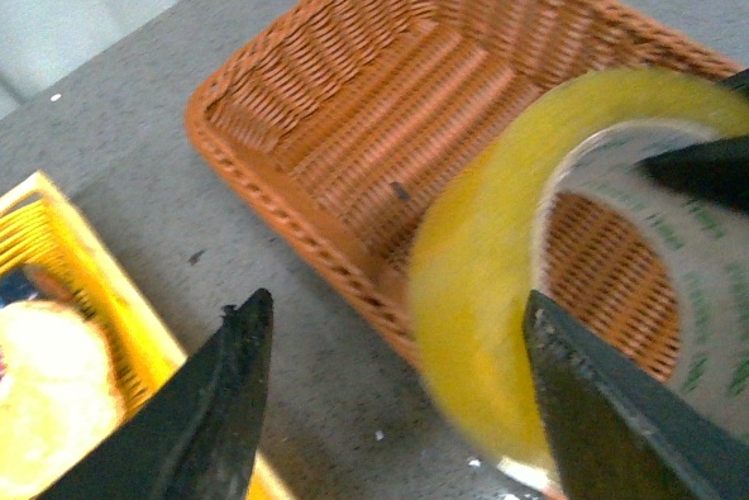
Give the straight-line distance between the brown basket seen at (339, 122) and the tool tip. I need it in cm.
26.0
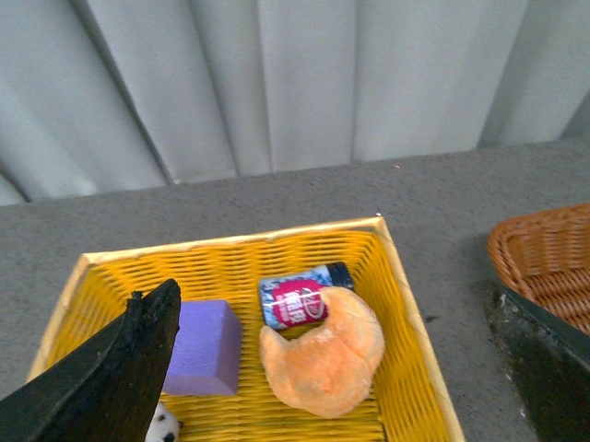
Give the straight-line distance between the brown basket seen at (539, 250) and the tool tip. I need it in cm.
31.3
